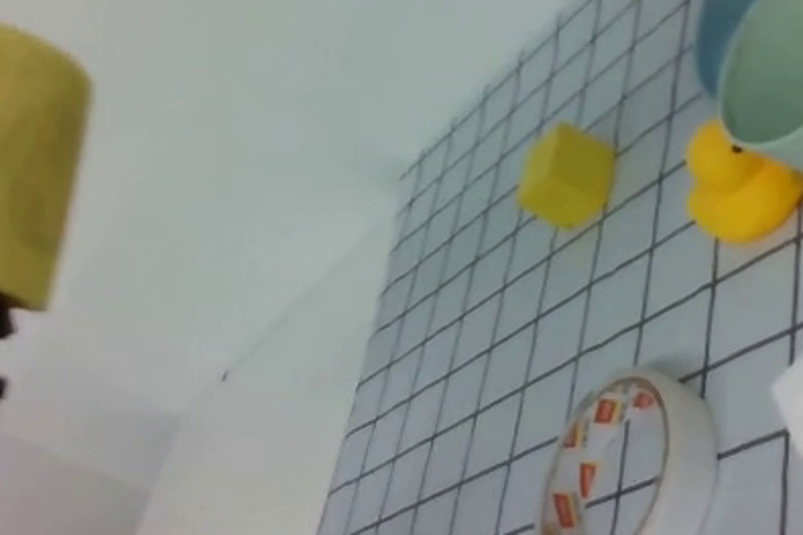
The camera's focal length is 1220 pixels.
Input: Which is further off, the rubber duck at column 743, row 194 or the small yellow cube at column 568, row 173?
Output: small yellow cube
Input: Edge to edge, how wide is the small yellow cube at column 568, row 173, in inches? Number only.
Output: 1.7
